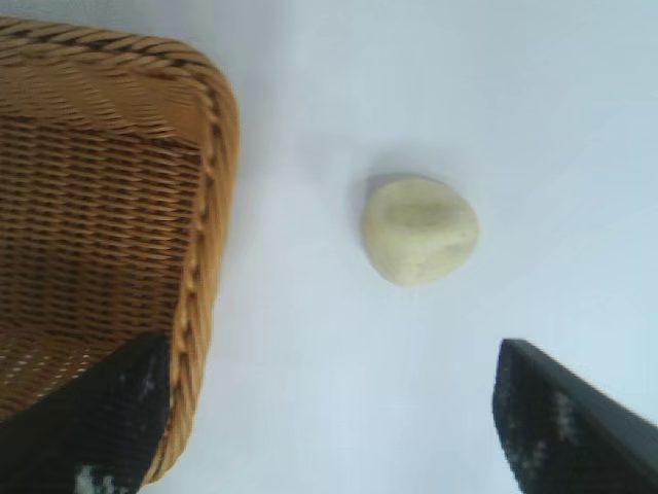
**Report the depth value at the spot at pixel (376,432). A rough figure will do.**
0.30 m.

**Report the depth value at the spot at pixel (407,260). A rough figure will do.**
0.28 m.

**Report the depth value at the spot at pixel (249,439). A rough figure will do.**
0.30 m.

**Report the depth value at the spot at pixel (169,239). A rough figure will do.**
0.30 m.

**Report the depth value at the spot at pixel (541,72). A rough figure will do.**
0.28 m.

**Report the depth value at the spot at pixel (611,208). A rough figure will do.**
0.28 m.

